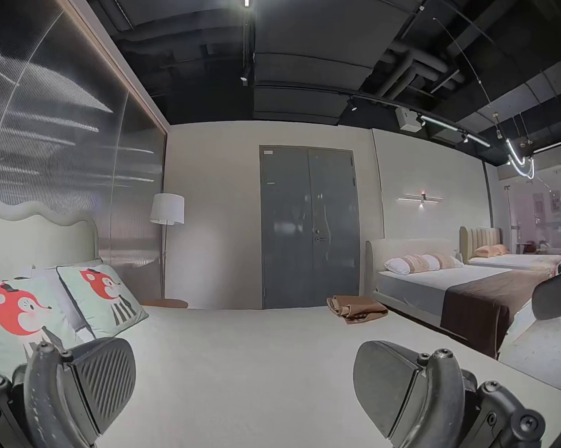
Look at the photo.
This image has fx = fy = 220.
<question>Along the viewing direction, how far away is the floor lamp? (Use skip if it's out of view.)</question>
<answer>2.00 m</answer>
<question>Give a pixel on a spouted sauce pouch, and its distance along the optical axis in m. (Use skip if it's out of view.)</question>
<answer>skip</answer>
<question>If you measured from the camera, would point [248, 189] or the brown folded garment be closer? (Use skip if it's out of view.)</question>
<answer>The brown folded garment</answer>
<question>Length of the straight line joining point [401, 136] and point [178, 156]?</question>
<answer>3.79 m</answer>
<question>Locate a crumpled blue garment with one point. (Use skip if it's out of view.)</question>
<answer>skip</answer>
